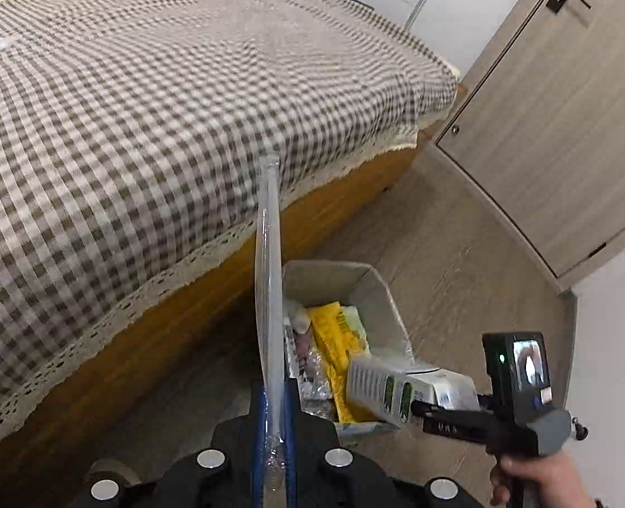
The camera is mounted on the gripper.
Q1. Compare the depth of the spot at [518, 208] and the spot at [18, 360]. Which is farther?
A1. the spot at [518, 208]

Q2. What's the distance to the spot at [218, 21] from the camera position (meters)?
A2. 0.362 m

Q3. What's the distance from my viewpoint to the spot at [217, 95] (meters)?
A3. 0.242 m

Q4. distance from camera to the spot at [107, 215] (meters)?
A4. 0.162 m

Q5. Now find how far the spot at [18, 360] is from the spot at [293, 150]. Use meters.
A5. 0.251 m

